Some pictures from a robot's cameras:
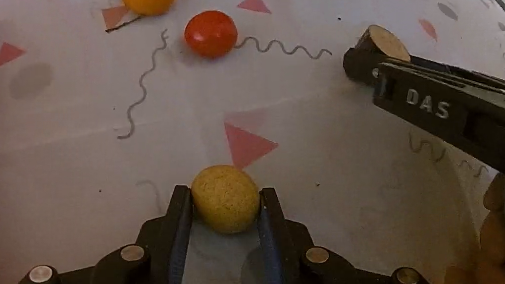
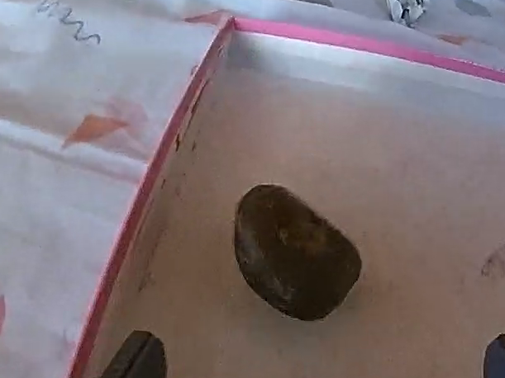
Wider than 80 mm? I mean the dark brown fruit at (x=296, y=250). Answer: No
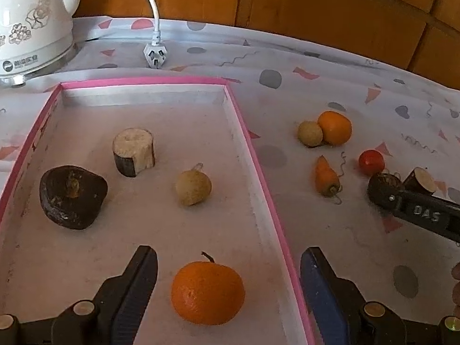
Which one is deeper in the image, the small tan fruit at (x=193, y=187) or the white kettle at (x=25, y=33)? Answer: The white kettle
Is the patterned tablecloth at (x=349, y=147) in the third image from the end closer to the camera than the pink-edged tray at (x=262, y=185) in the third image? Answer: Yes
